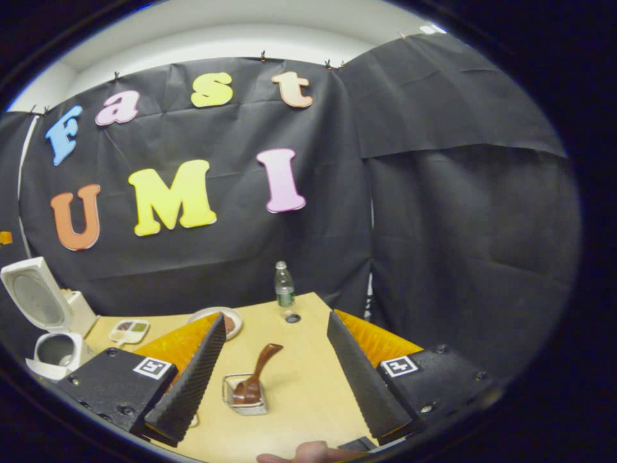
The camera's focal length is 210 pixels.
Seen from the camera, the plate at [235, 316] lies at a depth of 0.626 m.
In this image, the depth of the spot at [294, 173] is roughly 0.890 m.
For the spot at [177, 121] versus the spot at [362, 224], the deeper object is the spot at [362, 224].
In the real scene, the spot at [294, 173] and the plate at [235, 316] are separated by 0.703 m, point to point.
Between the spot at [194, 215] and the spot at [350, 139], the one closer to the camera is the spot at [194, 215].
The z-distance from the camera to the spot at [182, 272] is 0.721 m.
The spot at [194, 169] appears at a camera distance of 0.737 m.
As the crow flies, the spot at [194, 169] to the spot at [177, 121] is 0.298 m.
